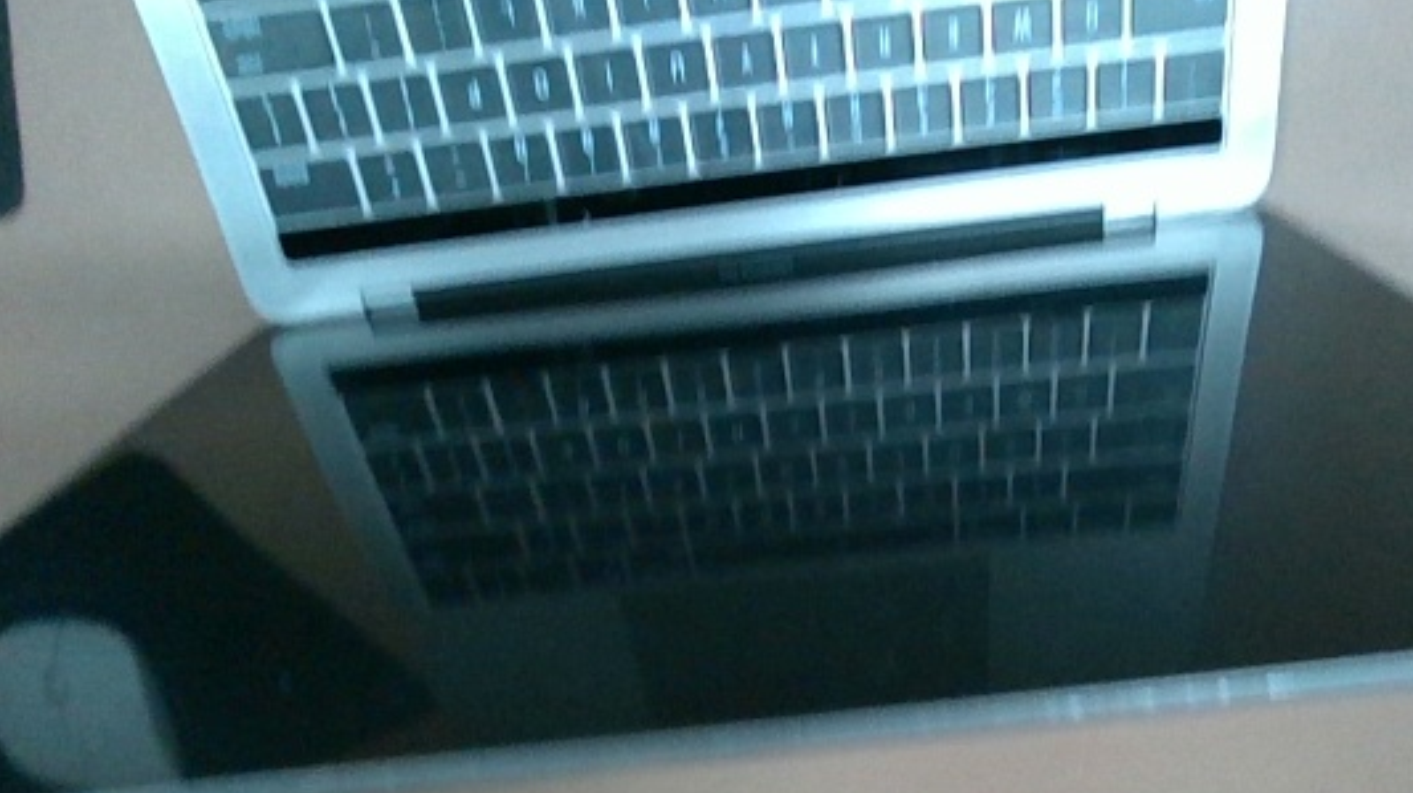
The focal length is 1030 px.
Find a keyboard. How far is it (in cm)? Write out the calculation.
Position in the image: (438, 49)
Endpoints: (221, 61), (1226, 61)
Span in pixels = 1226 - 221 = 1005 px
Physical span ≈ 27.2 cm
Depth = focal length * physical span / span in pixels = 1030 * 27.2 / 1005 = 27.9 cm
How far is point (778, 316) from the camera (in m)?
0.271
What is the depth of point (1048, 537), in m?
0.163
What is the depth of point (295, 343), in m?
0.297
